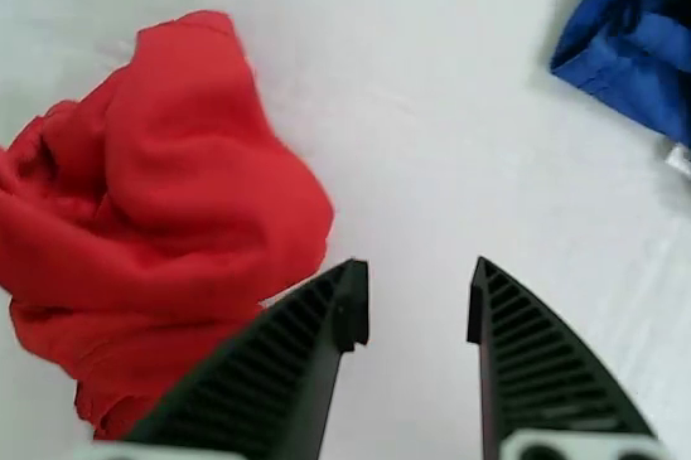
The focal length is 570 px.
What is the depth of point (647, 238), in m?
0.235
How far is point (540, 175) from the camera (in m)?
0.241
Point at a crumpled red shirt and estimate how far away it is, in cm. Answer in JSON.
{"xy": [144, 212], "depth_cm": 21.3}
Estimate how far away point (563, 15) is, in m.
0.233
